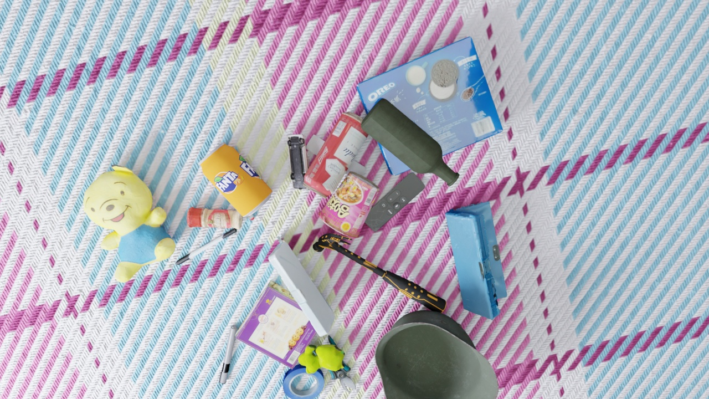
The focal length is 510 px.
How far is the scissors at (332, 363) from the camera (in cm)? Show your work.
Opposite edges: (327, 335), (350, 390)
Actual size across the line of sight ≈ 13.4 cm
Size in the image = √((350 - 327)² + (390 - 335)²) = 60 px
Depth = focal length × actual size / size in the image = 510 × 13.4 / 60 = 113.9 cm
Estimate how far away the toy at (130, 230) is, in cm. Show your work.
Opposite edges: (113, 166), (157, 261)
Actual size across the line of sight ≈ 21.2 cm
Size in the image = √((157 - 113)² + (261 - 166)²) = 105 px
Depth = focal length × actual size / size in the image = 510 × 21.2 / 105 = 103.0 cm
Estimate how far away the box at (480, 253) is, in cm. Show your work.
Opposite edges: (469, 205), (491, 319)
Actual size across the line of sight ≈ 24.6 cm
Size in the image = √((491 - 469)² + (319 - 205)²) = 116 px
Depth = focal length × actual size / size in the image = 510 × 24.6 / 116 = 108.2 cm
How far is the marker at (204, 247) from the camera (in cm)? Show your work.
Opposite edges: (176, 264), (236, 229)
Actual size across the line of sight ≈ 14.7 cm
Size in the image = √((236 - 176)² + (264 - 229)²) = 69 px
Depth = focal length × actual size / size in the image = 510 × 14.7 / 69 = 108.7 cm
